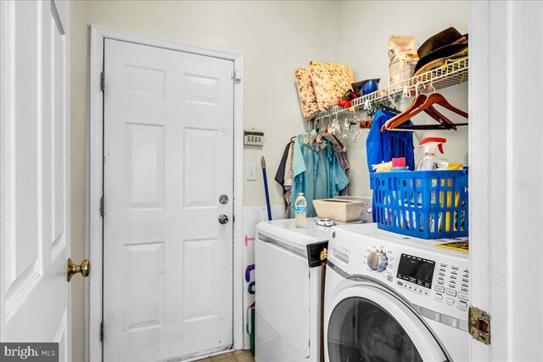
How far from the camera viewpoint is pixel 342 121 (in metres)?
2.19

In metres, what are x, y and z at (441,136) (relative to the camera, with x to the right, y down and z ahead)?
(0.94, -0.25, 1.60)

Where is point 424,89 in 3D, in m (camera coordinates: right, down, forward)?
(0.77, -0.46, 1.47)

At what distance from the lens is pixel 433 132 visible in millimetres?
1655

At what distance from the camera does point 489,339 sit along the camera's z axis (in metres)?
0.46

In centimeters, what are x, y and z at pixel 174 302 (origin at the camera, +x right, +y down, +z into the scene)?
(-63, 79, 188)

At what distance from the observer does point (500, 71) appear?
1.44 feet

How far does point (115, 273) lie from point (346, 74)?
6.71 feet

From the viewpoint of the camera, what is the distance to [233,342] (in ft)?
6.60

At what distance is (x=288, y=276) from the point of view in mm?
1454

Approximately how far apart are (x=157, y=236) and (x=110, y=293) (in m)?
0.41

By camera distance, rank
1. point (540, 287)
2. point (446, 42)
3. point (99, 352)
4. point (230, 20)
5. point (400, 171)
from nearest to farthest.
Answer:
point (540, 287) < point (400, 171) < point (446, 42) < point (99, 352) < point (230, 20)

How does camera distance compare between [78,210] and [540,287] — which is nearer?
[540,287]

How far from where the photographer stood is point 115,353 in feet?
5.72

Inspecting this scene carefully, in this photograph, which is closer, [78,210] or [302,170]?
[78,210]

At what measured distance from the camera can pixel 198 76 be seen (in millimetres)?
1958

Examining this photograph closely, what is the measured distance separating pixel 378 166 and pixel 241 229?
1.10 m

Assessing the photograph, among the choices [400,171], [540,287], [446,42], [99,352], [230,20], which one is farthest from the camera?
[230,20]

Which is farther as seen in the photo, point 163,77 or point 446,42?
point 163,77

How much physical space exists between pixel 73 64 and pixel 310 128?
5.13 feet

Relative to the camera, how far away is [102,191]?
5.65 feet

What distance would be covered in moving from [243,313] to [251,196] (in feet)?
2.70

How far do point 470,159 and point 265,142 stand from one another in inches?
67.7
